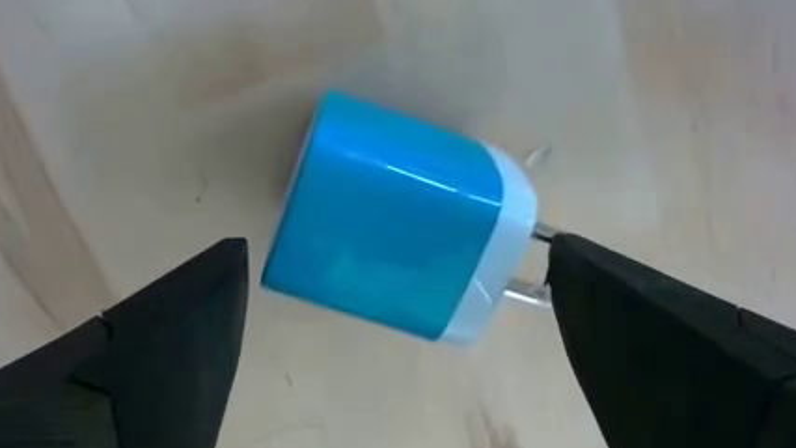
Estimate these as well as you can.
How far off is the blue plug cube from whoever took this picture (centimetres)? Reply in plain English.

The distance between the lens and the blue plug cube is 10.1 centimeters.

How wide does the blue plug cube measure (centimetres)? Reply in plain English.

In reality, the blue plug cube is 4.2 centimeters wide.

